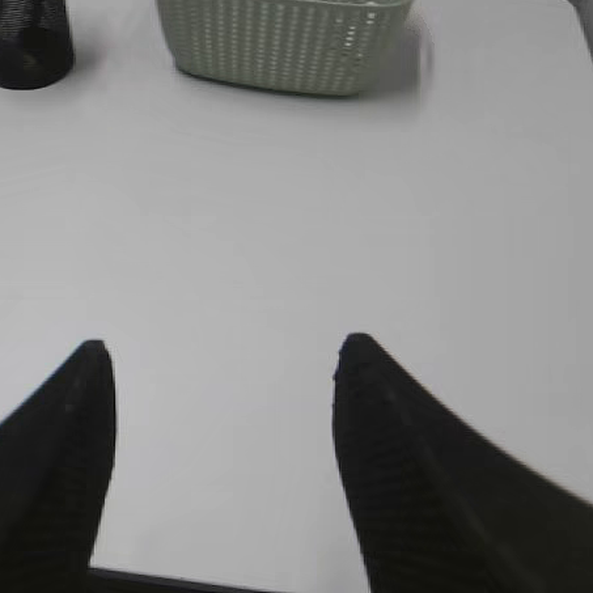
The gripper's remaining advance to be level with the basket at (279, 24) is 15.4 inches.
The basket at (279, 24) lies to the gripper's right.
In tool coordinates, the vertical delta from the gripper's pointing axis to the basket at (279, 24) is 1.3 inches up.
